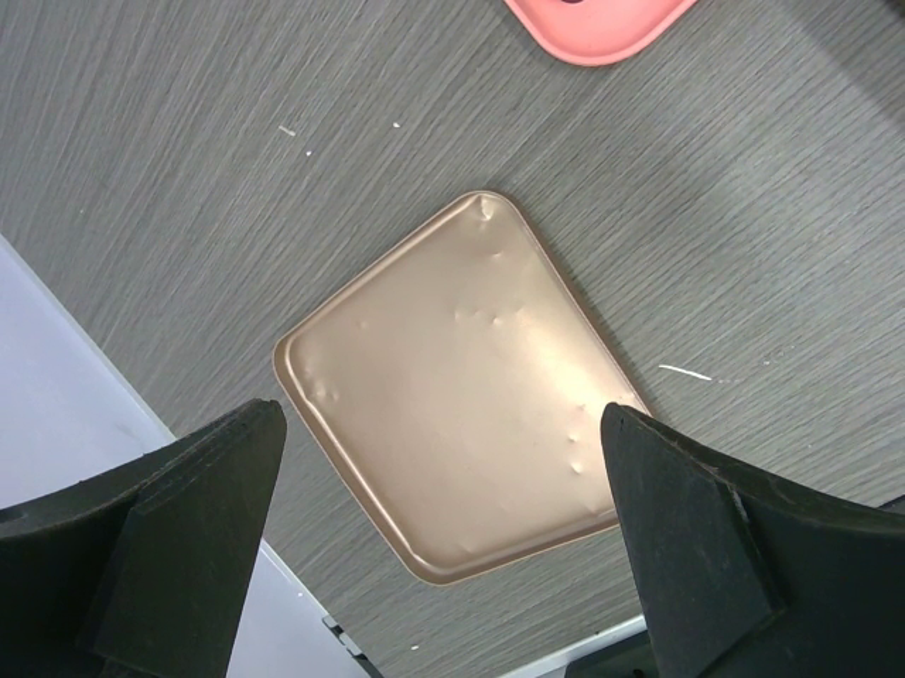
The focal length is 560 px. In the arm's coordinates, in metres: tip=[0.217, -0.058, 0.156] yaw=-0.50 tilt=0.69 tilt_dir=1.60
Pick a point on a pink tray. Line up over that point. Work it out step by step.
Pink tray: pixel (586, 31)
Where the gripper would land: (555, 302)
Error right in the image ≈ 0.009 m
Error up in the image ≈ 0.120 m
Image right, in the arm's axes = (cos(yaw), sin(yaw)) = (cos(-0.50), sin(-0.50)) = (0.878, -0.479)
Image up, in the arm's axes = (-sin(yaw), cos(yaw)) = (0.479, 0.878)
Move = error right × image right + error up × image up = 0.009 × (0.878, -0.479) + 0.120 × (0.479, 0.878) = (0.065, 0.101) m
Goal = tip + move = (0.217, -0.058) + (0.065, 0.101) = (0.282, 0.043) m
Length of the move = √(0.065² + 0.101²) = 0.120 m
Lined up before the move (within 0.02 m)? 0.120 ≥ 0.02, so no
